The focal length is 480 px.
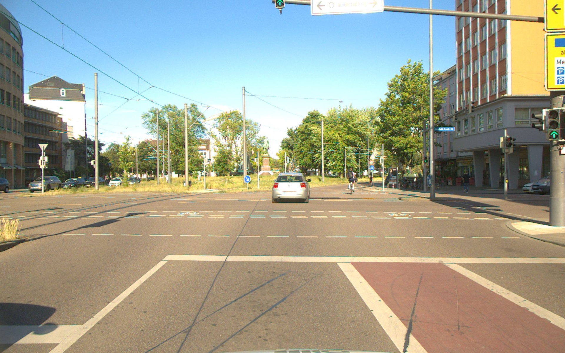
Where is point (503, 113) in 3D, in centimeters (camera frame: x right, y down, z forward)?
(1995, -529, 4374)

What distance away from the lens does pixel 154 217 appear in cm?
1550

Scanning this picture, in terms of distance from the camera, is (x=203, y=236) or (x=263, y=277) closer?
(x=263, y=277)

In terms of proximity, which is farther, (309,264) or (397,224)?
(397,224)

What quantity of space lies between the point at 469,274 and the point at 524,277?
2.63 feet

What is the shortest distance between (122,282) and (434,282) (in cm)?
435

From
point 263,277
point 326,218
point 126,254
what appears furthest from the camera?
point 326,218

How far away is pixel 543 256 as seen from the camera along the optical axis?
8921mm

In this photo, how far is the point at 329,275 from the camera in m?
7.05

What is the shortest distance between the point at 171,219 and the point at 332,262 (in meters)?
8.12

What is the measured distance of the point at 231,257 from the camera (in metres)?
8.50

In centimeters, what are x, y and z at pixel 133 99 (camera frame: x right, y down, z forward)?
(-929, -424, 2867)

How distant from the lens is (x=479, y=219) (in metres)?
15.2

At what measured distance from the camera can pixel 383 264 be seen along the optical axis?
7.98 m

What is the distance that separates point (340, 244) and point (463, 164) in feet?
225

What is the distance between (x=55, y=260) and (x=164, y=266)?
2011mm

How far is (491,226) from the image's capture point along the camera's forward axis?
13373 millimetres

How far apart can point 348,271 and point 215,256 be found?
251 cm

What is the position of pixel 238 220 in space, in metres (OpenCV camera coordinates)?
(-1.49, 1.37, 14.52)

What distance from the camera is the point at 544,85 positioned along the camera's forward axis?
1316 centimetres

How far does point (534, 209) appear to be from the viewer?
18493 millimetres

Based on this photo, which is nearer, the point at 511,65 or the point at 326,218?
the point at 326,218

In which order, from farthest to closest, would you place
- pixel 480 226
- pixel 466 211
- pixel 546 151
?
1. pixel 546 151
2. pixel 466 211
3. pixel 480 226
